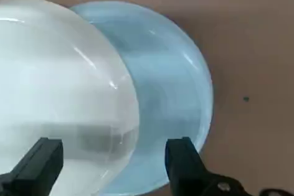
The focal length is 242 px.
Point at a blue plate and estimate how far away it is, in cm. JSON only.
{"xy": [169, 83], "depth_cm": 18.8}
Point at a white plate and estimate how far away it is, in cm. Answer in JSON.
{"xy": [23, 95], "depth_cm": 17.0}
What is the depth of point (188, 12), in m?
0.195
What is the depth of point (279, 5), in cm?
19.3
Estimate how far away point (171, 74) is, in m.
0.186
